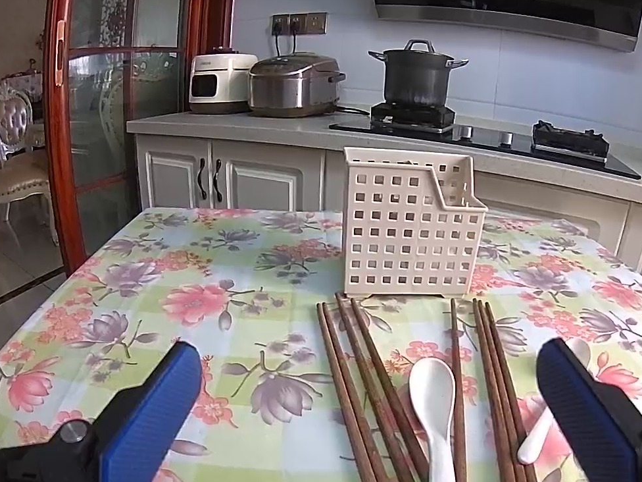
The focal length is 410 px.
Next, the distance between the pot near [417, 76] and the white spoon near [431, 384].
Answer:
94.3 centimeters
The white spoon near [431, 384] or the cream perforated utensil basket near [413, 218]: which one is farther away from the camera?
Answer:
The cream perforated utensil basket
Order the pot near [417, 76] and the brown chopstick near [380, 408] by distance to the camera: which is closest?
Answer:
The brown chopstick
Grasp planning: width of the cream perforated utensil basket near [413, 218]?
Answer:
14.4 centimeters
